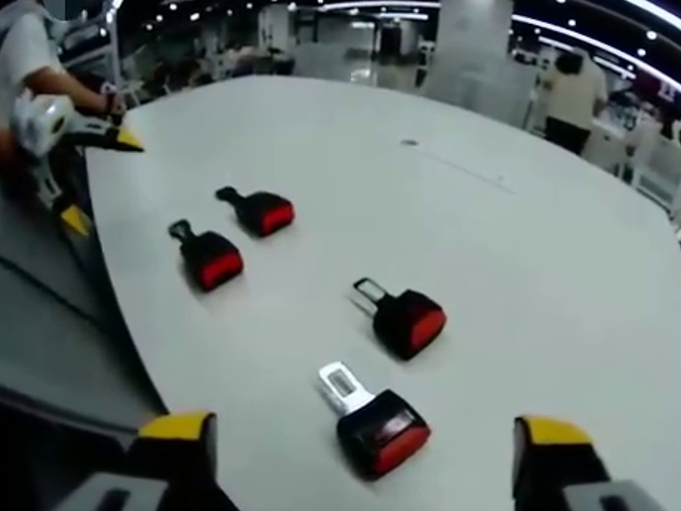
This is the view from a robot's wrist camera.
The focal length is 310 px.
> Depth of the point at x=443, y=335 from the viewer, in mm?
263
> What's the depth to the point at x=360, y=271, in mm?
327
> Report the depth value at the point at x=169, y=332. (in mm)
256
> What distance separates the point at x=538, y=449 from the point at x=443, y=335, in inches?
8.1
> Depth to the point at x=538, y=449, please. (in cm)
6.1
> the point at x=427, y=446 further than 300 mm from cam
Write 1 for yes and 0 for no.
0
